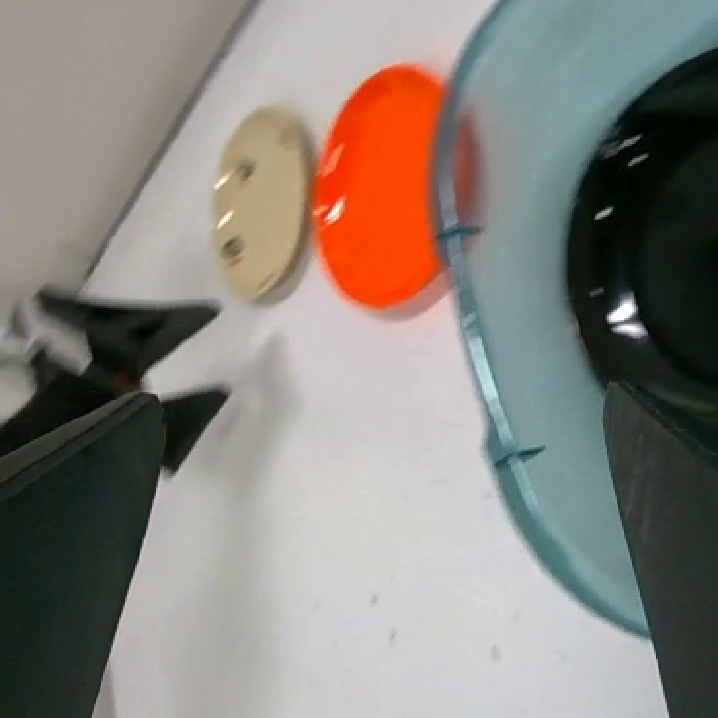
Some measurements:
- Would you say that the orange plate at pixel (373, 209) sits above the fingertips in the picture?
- Yes.
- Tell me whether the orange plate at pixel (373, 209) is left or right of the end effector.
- Left.
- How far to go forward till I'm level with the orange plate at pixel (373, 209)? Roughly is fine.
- 29 centimeters forward.
